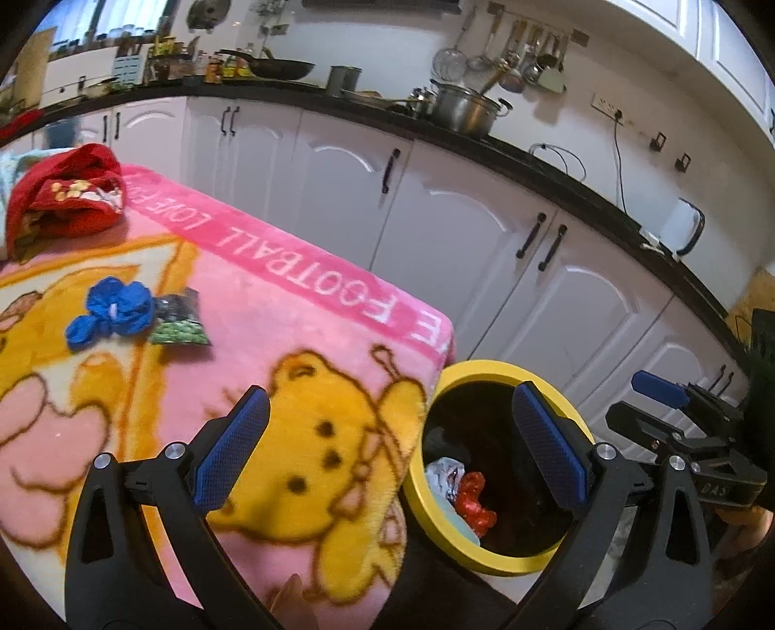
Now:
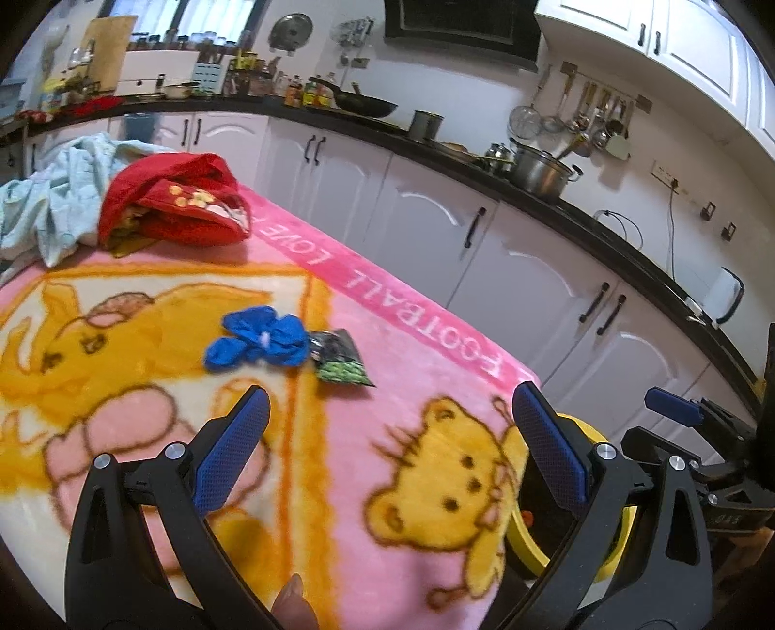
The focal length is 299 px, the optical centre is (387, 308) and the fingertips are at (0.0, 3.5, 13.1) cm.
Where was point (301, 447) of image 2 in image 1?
[136, 417]
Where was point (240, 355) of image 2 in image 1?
[94, 330]
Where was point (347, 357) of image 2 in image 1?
[180, 316]
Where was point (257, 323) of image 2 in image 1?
[107, 296]
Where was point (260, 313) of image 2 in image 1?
[107, 285]
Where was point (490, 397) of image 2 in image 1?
[370, 347]
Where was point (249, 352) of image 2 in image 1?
[100, 325]
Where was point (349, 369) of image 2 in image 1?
[181, 328]
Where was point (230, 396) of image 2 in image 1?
[86, 373]
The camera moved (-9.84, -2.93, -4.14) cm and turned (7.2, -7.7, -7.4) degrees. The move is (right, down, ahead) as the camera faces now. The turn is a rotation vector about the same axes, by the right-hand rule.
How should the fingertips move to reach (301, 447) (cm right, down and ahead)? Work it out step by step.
Same point in image 1: (136, 417)
Lens distortion: too large to triangulate
Estimated depth ≈ 19.3 cm
Right of the camera ≈ -6.2 cm
Down from the camera ≈ 10.0 cm
From the fingertips = (right, down, depth) − fingertips = (-6.2, 10.0, 19.3) − (0.0, 3.5, 13.1) = (-6.2, 6.5, 6.2) cm
Between the fingers? no
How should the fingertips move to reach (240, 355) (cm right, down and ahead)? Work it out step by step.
Same point in image 1: (94, 330)
Lens distortion: too large to triangulate
Estimated depth ≈ 22.5 cm
Right of the camera ≈ -12.2 cm
Down from the camera ≈ 4.0 cm
From the fingertips = (right, down, depth) − fingertips = (-12.2, 4.0, 22.5) − (0.0, 3.5, 13.1) = (-12.2, 0.5, 9.4) cm
Between the fingers? no
